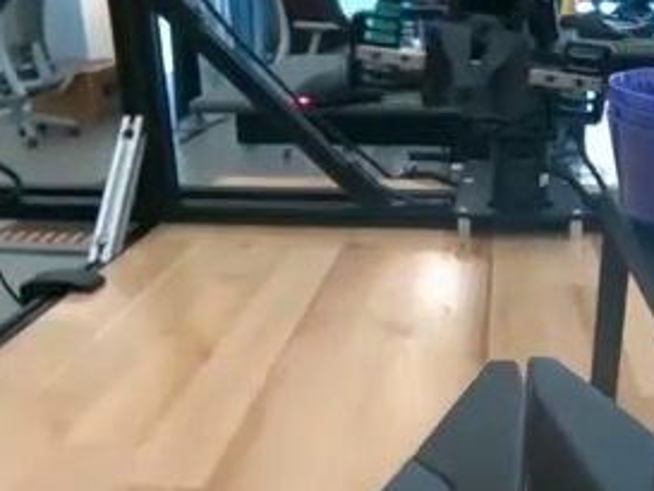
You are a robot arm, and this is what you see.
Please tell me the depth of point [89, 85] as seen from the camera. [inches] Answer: 203.5 inches
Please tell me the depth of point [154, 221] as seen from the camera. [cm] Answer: 80.7 centimetres
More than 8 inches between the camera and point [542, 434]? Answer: No
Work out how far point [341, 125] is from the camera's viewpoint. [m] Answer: 1.075 metres
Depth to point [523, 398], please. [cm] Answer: 8.9 centimetres
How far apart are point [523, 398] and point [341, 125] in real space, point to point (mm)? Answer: 1003 millimetres
